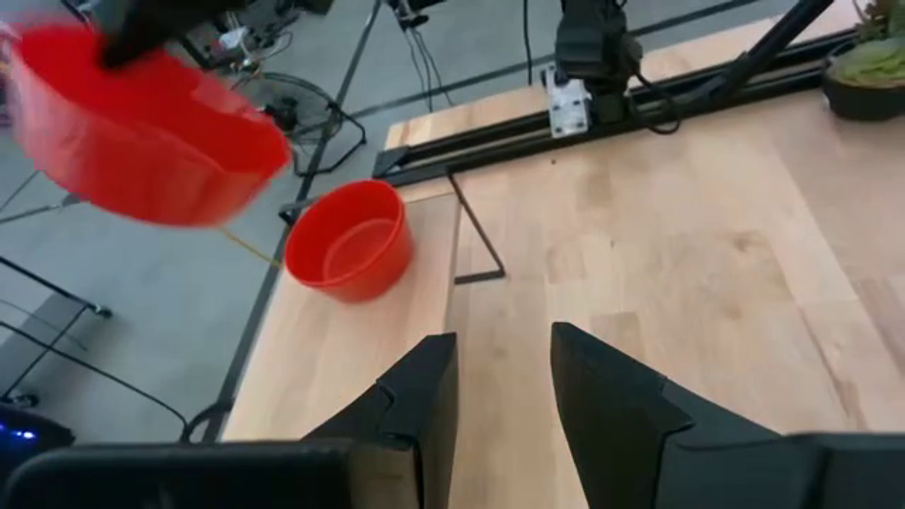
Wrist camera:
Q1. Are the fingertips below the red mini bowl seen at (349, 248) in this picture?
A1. Yes.

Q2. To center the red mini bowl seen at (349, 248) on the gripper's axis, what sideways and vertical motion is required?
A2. The alignment correction needed for the red mini bowl seen at (349, 248) in gripper coordinates is 4.5 inches left and 3.4 inches down.

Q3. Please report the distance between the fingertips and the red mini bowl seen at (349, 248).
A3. From the end effector fingertips to the red mini bowl seen at (349, 248) it is 13.9 inches.

